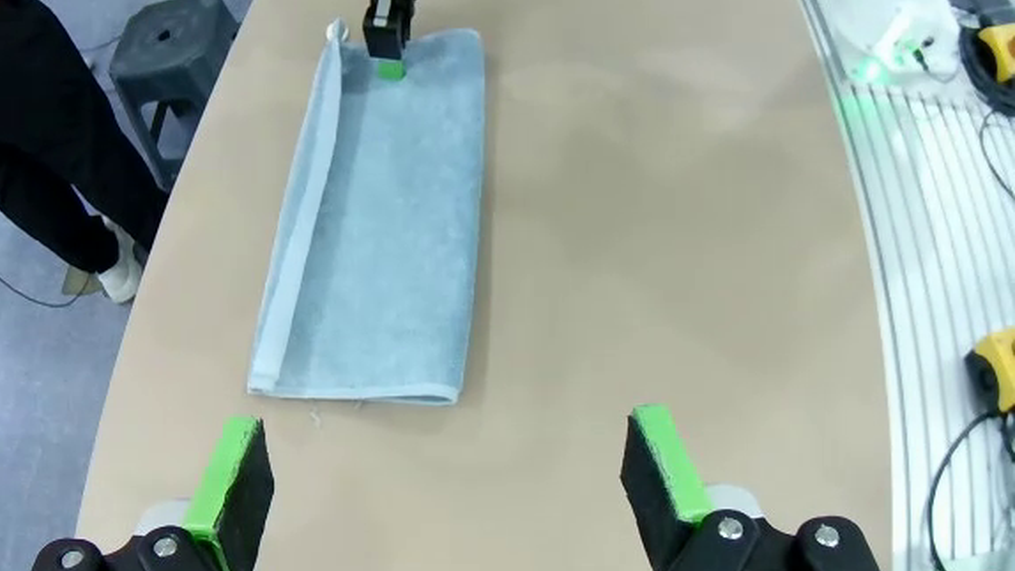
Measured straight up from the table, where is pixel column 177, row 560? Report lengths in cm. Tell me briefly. It's 33.4 cm up.
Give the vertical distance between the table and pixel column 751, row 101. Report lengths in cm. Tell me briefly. Its height is 0.0 cm.
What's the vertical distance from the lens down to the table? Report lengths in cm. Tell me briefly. It's 42.6 cm up.
